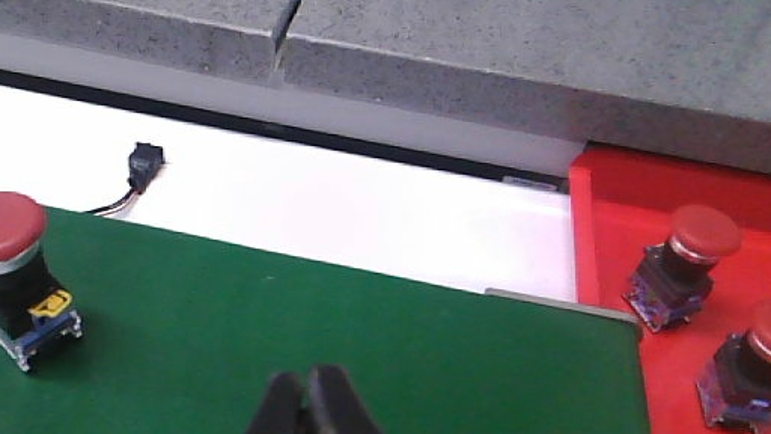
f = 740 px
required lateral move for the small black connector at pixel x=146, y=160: left
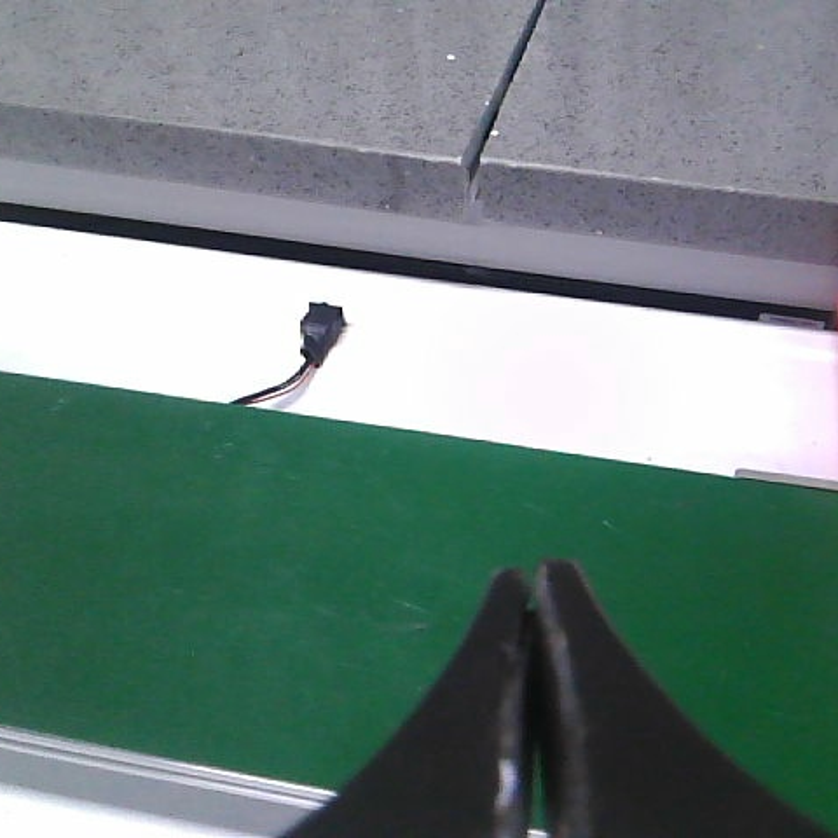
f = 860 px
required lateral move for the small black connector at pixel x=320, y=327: left
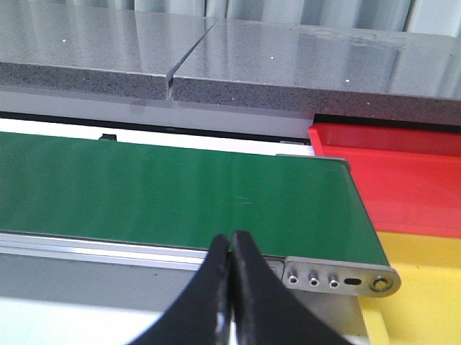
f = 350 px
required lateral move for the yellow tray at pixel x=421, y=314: right
